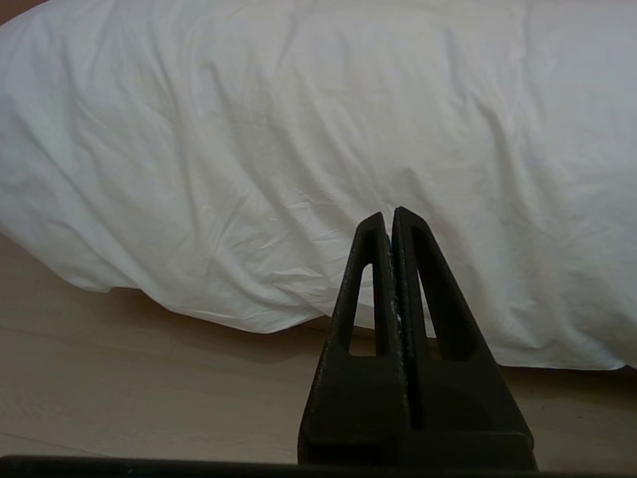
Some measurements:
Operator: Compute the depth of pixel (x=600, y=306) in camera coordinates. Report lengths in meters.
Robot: 0.476 m
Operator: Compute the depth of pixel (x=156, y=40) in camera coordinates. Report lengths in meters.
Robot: 0.581 m
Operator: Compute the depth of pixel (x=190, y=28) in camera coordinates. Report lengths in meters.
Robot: 0.580 m
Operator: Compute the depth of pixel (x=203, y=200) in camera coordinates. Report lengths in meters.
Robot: 0.582 m
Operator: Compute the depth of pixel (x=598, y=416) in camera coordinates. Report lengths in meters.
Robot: 0.725 m
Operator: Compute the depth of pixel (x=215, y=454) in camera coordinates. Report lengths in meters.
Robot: 0.733 m
